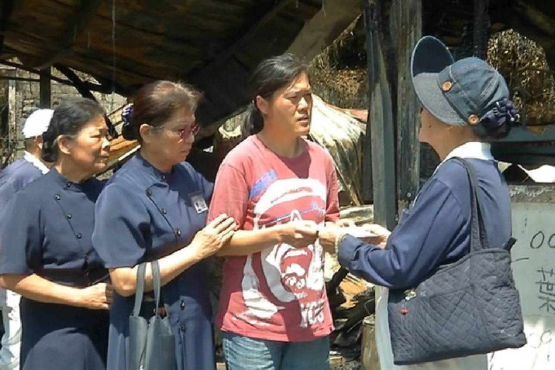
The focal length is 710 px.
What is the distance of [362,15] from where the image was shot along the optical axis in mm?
4664

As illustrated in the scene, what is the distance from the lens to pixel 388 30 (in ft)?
11.9

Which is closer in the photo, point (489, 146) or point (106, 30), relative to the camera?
point (489, 146)

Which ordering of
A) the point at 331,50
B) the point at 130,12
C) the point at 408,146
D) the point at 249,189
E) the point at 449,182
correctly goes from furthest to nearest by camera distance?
1. the point at 331,50
2. the point at 130,12
3. the point at 408,146
4. the point at 249,189
5. the point at 449,182

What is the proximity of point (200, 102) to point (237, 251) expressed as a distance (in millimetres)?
629

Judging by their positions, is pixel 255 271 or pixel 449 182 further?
pixel 255 271

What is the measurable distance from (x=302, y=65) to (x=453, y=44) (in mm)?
2669

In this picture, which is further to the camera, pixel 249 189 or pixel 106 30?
pixel 106 30

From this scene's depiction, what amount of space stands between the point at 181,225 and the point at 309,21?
2504mm

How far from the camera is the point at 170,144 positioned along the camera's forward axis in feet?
8.18

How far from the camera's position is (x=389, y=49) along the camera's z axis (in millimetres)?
3615

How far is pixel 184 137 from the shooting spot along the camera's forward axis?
2.52 m

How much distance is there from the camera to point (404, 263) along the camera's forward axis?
2.06 meters

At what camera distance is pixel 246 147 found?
8.42 feet

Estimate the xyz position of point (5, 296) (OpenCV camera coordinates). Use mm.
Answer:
(-1734, 708, 4535)

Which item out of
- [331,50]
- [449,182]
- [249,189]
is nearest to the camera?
[449,182]

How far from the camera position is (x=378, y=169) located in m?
3.69

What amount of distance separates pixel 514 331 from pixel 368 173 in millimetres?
3355

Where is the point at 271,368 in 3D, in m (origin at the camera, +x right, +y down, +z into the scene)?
(-0.02, 0.65, 2.51)

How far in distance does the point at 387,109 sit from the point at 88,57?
3.45 metres

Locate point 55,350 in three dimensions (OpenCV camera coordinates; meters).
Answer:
(-0.81, 0.61, 2.62)

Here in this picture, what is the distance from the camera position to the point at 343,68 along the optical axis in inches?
298

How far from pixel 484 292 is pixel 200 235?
37.7 inches
